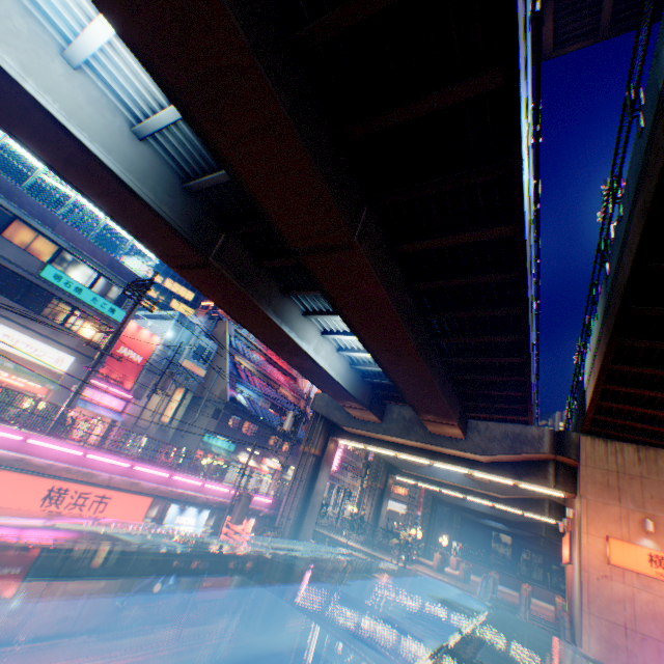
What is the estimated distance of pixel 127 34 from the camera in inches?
212

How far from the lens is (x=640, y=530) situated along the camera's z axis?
47.5 ft

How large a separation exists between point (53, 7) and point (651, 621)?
87.3 ft

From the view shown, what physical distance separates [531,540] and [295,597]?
78878 millimetres

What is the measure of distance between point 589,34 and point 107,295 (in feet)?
108

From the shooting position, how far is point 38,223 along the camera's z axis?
21.2 m

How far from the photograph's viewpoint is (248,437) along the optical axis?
116ft

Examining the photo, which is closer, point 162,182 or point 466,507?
point 162,182

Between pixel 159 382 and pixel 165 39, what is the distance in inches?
1030

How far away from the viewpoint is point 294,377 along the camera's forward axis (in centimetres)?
5272

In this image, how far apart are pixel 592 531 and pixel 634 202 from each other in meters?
15.0

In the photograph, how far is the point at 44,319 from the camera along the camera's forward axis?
21531 millimetres

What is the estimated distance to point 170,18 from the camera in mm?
4980

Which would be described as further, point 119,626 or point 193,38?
point 119,626

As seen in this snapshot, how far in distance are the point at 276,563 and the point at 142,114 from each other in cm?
1096

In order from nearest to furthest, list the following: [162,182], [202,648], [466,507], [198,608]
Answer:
[162,182], [202,648], [198,608], [466,507]

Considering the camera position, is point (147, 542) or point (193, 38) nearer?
point (193, 38)

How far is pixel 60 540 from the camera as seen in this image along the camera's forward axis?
44.7ft

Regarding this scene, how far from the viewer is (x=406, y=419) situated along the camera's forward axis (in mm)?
22188

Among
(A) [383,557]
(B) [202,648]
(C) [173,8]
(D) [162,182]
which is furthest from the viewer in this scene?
(A) [383,557]

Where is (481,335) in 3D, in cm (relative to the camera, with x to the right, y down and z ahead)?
(571, 14, 1264)

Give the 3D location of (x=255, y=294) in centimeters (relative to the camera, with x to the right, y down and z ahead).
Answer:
(-292, -145, 1270)

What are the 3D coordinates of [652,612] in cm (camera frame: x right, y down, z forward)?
(1270, 1113, 1317)
